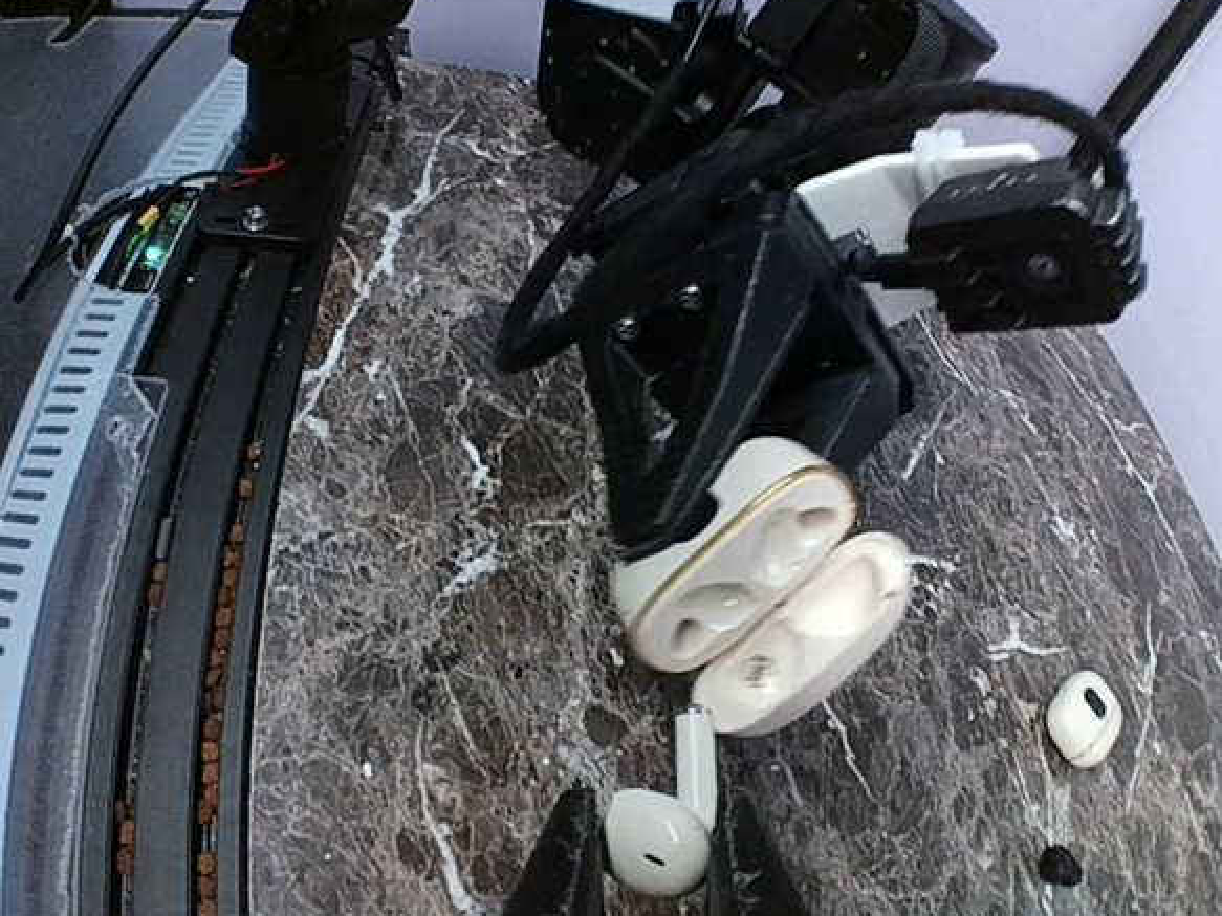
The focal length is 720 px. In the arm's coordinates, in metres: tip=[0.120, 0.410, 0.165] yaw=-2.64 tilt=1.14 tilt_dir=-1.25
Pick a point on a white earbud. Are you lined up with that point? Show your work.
White earbud: at (659, 833)
Going straight down, the gripper lands at: (486, 879)
Error right in the picture ≈ -0.004 m
Error up in the picture ≈ -0.003 m
Picture right, in the arm's axes = (cos(yaw), sin(yaw)) = (cos(-2.64), sin(-2.64)) = (-0.877, -0.481)
Picture up, in the arm's axes = (-sin(yaw), cos(yaw)) = (0.481, -0.877)
Move = error right × picture right + error up × picture up = -0.004 × (-0.877, -0.481) + (-0.003) × (0.481, -0.877) = (0.002, 0.005) m
Goal = tip + move = (0.120, 0.410) + (0.002, 0.005) = (0.122, 0.415) m
Length of the move = √(0.002² + 0.005²) = 0.005 m
Lined up (within 0.02 m)? 0.005 < 0.02, so yes
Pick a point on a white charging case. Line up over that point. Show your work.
White charging case: at (692, 600)
Going straight down, the gripper lands at: (486, 879)
Error right in the picture ≈ 0.014 m
Error up in the picture ≈ 0.046 m
Picture right, in the arm's axes = (cos(yaw), sin(yaw)) = (cos(-2.64), sin(-2.64)) = (-0.877, -0.481)
Picture up, in the arm's axes = (-sin(yaw), cos(yaw)) = (0.481, -0.877)
Move = error right × picture right + error up × picture up = 0.014 × (-0.877, -0.481) + 0.046 × (0.481, -0.877) = (0.010, -0.047) m
Goal = tip + move = (0.120, 0.410) + (0.010, -0.047) = (0.130, 0.363) m
Length of the move = √(0.010² + (-0.047)²) = 0.048 m
Already lined up (within 0.02 m)? 0.048 ≥ 0.02, so no
